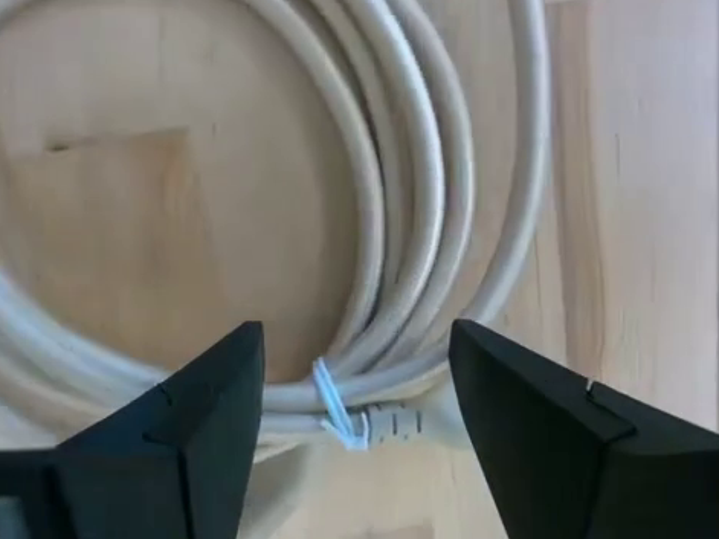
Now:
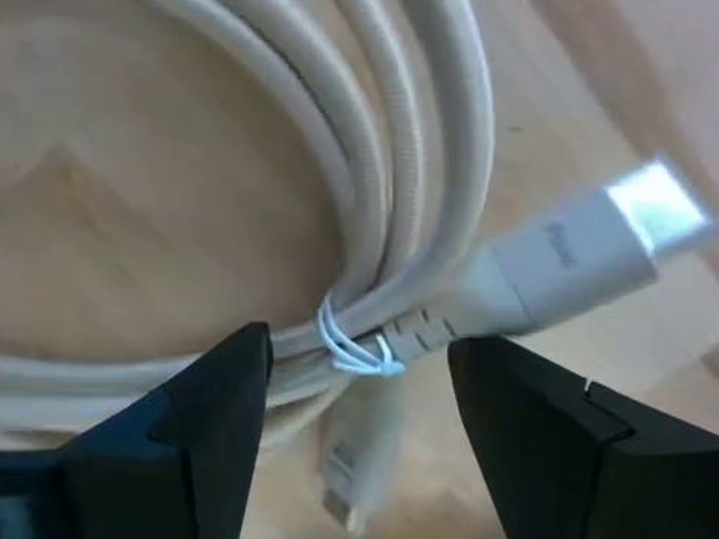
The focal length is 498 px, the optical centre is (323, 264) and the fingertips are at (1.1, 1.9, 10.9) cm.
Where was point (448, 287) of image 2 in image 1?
[425, 396]
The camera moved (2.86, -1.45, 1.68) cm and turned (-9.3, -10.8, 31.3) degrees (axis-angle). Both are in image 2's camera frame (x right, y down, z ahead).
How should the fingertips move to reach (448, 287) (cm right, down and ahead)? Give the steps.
Same point in image 1: (425, 396)
Lens distortion: small
With the camera's turn undone = (425, 396) rotated by (9.3, 10.8, -31.3) degrees = (556, 221)
Parallax in x = 556 - 448 = 108 px
Pixels from centre = 556 - 323 = 233 px
Depth = (focal length * move right - pixels from centre * move ahead) / parallax = (498 * 2.86 - 233 * 1.68) / 108 = (1424.28 - 391.44) / 108 = 1032.84 / 108 = 9.6 cm
Right of the camera = (x - centre x) * depth / focal length = (448 - 323) * 9.6 / 498 = 2.4 cm
Down from the camera = (y - centre y) * depth / focal length = (287 - 264) * 9.6 / 498 = 0.4 cm
Offset = (right, down, depth) - fingertips = (2.4, 0.4, 9.6) - (1.1, 1.9, 10.9) = (1.3, -1.5, -1.3) cm
Would closing now pinch that exact spot? maybe
